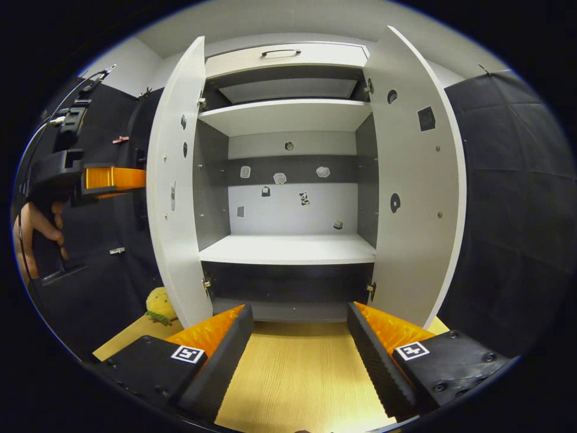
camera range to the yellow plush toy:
590 millimeters
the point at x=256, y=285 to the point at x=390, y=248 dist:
534 millimeters
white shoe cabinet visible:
yes
